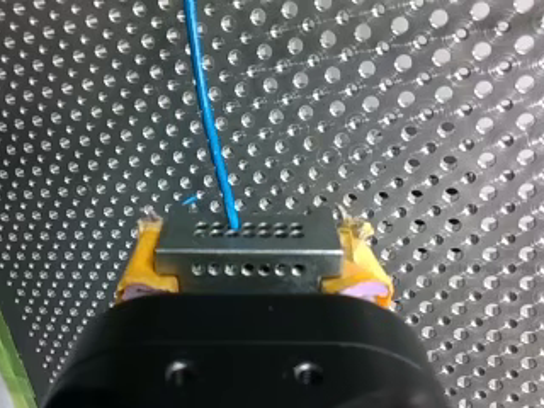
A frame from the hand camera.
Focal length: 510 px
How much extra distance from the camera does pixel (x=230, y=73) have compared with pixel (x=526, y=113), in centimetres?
Roughly 4.7 cm farther from the camera.

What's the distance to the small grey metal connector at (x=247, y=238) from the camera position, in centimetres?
About 11.4 cm.

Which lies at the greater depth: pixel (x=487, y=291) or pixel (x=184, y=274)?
It would be pixel (x=487, y=291).

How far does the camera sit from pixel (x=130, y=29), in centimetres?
Roughly 33.9 cm from the viewpoint.

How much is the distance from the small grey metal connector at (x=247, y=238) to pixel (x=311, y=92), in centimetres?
Roughly 21.7 cm in a straight line.

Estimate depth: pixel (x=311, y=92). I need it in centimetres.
Around 31.5 cm.

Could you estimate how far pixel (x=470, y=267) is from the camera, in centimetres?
It's 32.7 cm away.

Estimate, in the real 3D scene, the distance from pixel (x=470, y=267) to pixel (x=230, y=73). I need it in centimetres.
approx 19.5 cm

